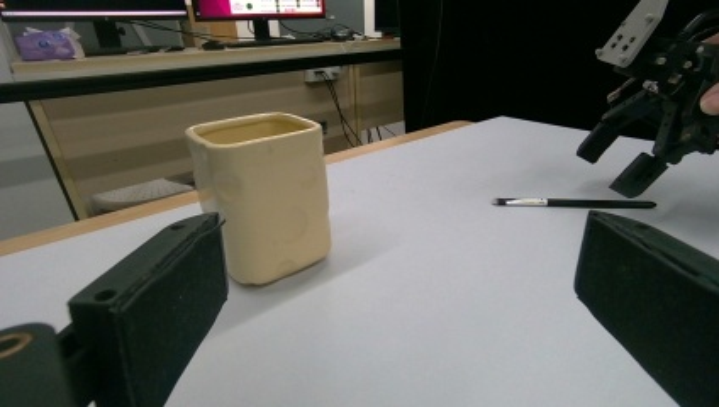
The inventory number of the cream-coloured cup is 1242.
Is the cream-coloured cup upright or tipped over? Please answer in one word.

Upright

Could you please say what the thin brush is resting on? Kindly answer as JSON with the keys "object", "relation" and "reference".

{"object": "brush", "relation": "on", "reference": "white tabletop"}

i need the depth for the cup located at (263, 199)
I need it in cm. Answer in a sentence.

The camera sees the cup located at (263, 199) at a depth of 24.5 cm.

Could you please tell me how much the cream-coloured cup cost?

I'm sorry, but I can't tell the cup's price from a photo.

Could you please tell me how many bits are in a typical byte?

Eight bits.

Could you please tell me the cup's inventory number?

It's 1242.

